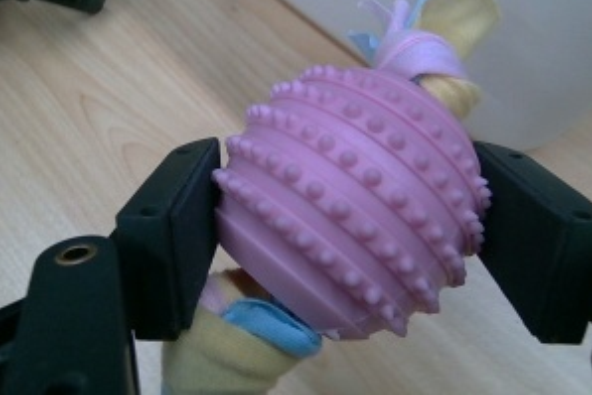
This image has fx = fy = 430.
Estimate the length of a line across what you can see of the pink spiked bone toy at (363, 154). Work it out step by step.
Physical size ≈ 4.9 cm
Opposite edges: (228, 149), (478, 160)
Size in pixels = √((478 - 228)² + (160 - 149)²) = 250 px
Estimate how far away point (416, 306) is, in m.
0.08
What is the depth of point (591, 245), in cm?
6.9
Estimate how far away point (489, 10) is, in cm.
10.1
